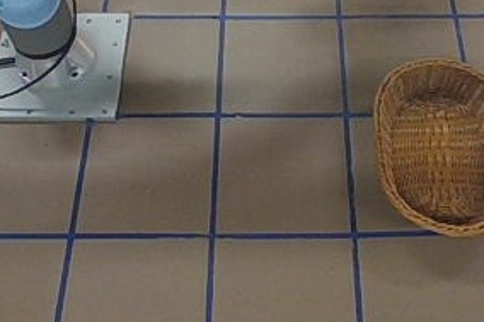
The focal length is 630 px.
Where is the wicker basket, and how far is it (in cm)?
(449, 137), 113.3 cm
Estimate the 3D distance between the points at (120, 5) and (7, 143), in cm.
36.8
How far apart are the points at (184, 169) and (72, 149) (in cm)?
21.3
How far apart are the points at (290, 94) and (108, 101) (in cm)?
34.5
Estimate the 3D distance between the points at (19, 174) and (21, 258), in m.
0.159
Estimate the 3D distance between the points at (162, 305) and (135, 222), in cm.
15.6
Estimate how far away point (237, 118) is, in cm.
117.9
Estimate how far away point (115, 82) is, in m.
1.207
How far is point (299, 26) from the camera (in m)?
1.280
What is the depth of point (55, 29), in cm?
108.7
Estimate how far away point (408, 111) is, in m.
1.162
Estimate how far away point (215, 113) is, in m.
1.183
